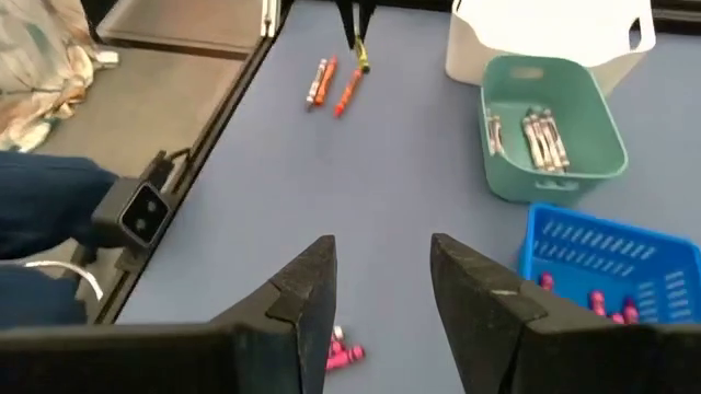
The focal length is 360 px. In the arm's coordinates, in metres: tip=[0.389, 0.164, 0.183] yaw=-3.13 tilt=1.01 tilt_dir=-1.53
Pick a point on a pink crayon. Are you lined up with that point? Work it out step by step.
Pink crayon: at (348, 356)
Spot straight below the gripper: (373, 375)
Gap right in the picture: about -0.018 m
Gap up in the picture: about 0.011 m
Picture right, in the arm's axes = (cos(yaw), sin(yaw)) = (cos(-3.13), sin(-3.13)) = (-1.000, -0.012)
Picture up, in the arm's axes = (-sin(yaw), cos(yaw)) = (0.012, -1.000)
Move = gap right * picture right + gap up * picture up = -0.018 * (-1.000, -0.012) + 0.011 * (0.012, -1.000) = (0.018, -0.011) m
Target = tip + move = (0.389, 0.164) + (0.018, -0.011) = (0.407, 0.153) m
Length of the move = sqrt(0.018^2 + (-0.011)^2) = 0.021 m
Lined up (within 0.02 m)? 0.021 >= 0.02, so no
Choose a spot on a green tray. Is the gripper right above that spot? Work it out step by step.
Green tray: at (527, 81)
Spot straight below the gripper: (373, 375)
Gap right in the picture: about 0.173 m
Gap up in the picture: about 0.276 m
Picture right, in the arm's axes = (cos(yaw), sin(yaw)) = (cos(-3.13), sin(-3.13)) = (-1.000, -0.012)
Picture up, in the arm's axes = (-sin(yaw), cos(yaw)) = (0.012, -1.000)
Move = gap right * picture right + gap up * picture up = 0.173 * (-1.000, -0.012) + 0.276 * (0.012, -1.000) = (-0.170, -0.278) m
Target = tip + move = (0.389, 0.164) + (-0.170, -0.278) = (0.219, -0.114) m
Length of the move = sqrt((-0.170)^2 + (-0.278)^2) = 0.326 m
Lined up (within 0.02 m)? 0.326 >= 0.02, so no
